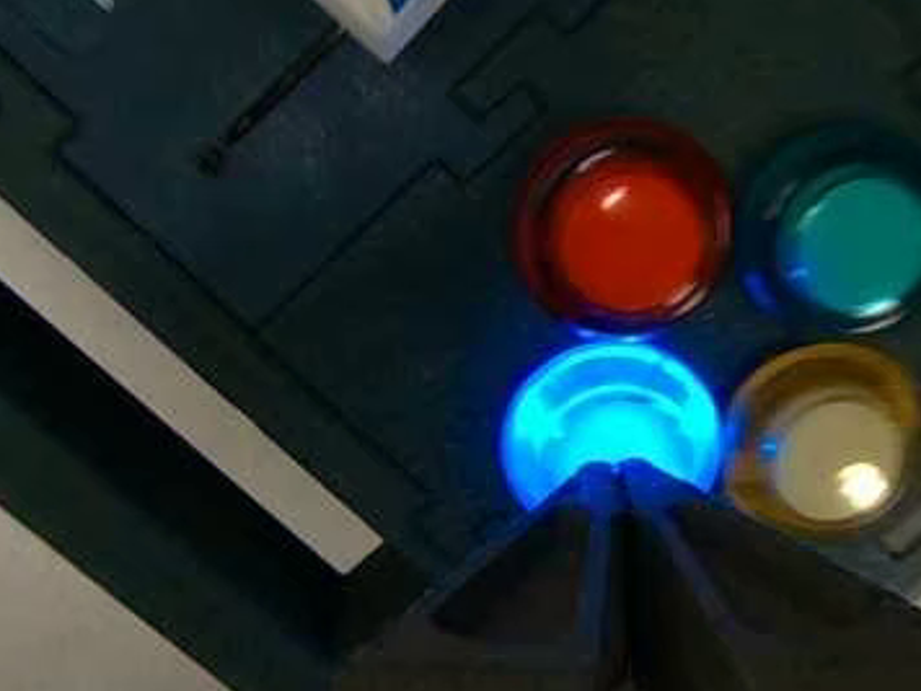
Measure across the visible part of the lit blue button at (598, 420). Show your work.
Actual size ≈ 3.2 cm
Opposite edges: (502, 430), (715, 408)
Size in pixels = √((715 − 502)² + (430 − 408)²) = 214 px
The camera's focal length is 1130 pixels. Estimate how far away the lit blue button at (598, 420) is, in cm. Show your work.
Depth = focal length × actual size / size in pixels = 1130 × 3.2 / 214 = 16.9 cm
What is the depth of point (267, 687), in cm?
17.9
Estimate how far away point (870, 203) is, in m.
0.157
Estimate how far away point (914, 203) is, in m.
0.158
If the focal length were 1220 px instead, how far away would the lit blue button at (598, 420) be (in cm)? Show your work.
Depth = focal length × actual size / size in pixels = 1220 × 3.2 / 214 = 18.2 cm
